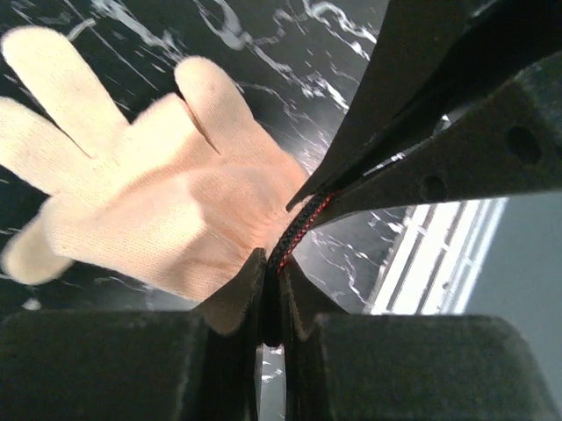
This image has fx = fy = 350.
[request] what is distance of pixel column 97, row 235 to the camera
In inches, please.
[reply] It's 6 inches away.
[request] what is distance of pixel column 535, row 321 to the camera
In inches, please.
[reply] It's 13 inches away.
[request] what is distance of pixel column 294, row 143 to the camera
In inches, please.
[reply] It's 9 inches away.
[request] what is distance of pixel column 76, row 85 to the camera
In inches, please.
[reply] It's 7 inches away.
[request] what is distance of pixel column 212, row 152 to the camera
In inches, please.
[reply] It's 8 inches away.
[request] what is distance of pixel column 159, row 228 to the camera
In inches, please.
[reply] It's 6 inches away.
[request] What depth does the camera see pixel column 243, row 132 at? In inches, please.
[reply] Close to 8 inches.
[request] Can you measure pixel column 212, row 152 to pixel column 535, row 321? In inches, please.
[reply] About 14 inches.
